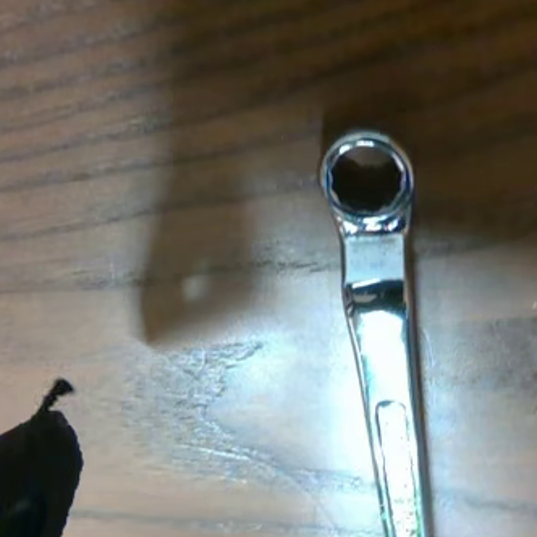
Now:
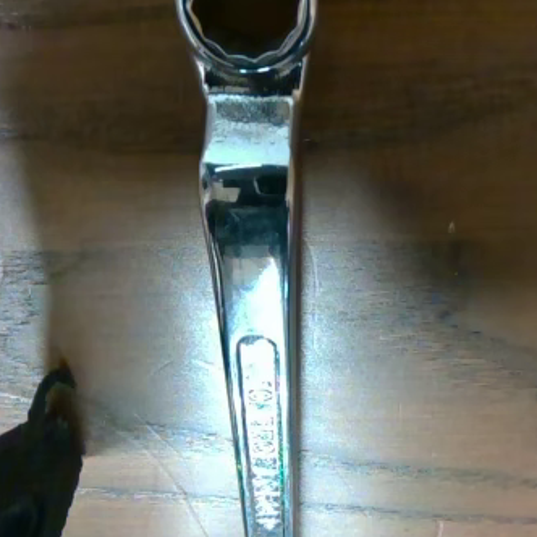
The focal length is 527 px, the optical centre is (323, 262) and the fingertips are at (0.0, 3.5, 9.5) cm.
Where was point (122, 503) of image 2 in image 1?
out of view
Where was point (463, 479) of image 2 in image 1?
out of view
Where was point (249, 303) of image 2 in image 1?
[383, 376]
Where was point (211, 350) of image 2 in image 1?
[355, 412]
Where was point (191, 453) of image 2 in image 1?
[342, 495]
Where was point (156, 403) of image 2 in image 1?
[314, 454]
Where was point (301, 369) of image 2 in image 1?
[426, 425]
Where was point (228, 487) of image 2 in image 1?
[374, 524]
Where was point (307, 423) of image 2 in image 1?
[434, 469]
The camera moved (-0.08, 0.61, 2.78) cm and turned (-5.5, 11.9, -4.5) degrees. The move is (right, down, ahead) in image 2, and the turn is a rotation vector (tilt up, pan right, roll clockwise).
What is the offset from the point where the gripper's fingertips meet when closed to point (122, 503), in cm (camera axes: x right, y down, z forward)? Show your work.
In image 1: out of view, so can't triangulate
Depth by eye ≈ 10.8 cm
Right of the camera = (x − centre x) × depth ÷ focal length = (122 − 323) × 10.8 ÷ 527 = -4.1 cm
Down from the camera = (y − centre y) × depth ÷ focal length = (503 − 262) × 10.8 ÷ 527 = 4.9 cm
Offset = (right, down, depth) − fingertips = (-4.1, 4.9, 10.8) − (0.0, 3.5, 9.5) = (-4.1, 1.4, 1.3) cm
Between the fingers? no
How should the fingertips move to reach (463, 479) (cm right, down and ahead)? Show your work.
In image 1: out of view, so can't triangulate
Depth by eye ≈ 10.5 cm
Right of the camera = (x − centre x) × depth ÷ focal length = (463 − 323) × 10.5 ÷ 527 = 2.8 cm
Down from the camera = (y − centre y) × depth ÷ focal length = (479 − 262) × 10.5 ÷ 527 = 4.3 cm
Offset = (right, down, depth) − fingertips = (2.8, 4.3, 10.5) − (0.0, 3.5, 9.5) = (2.8, 0.8, 1.0) cm
Between the fingers? maybe
